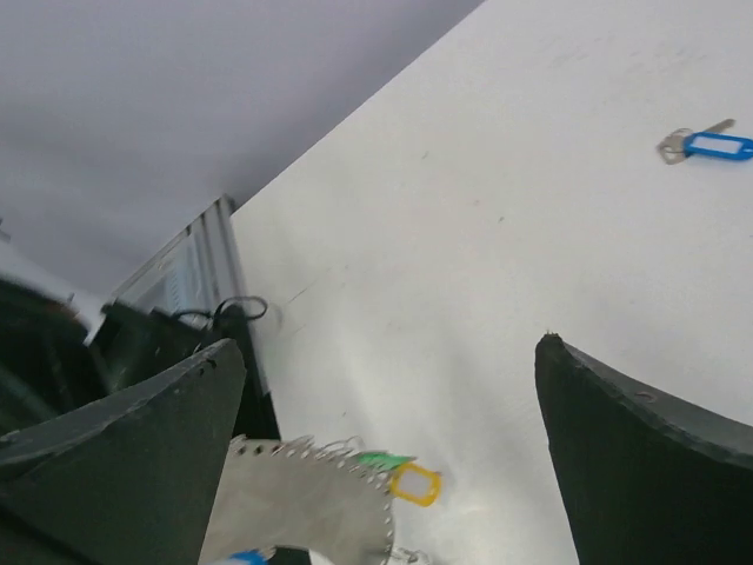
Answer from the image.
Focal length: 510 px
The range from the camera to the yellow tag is 14 inches.
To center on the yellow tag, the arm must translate right.
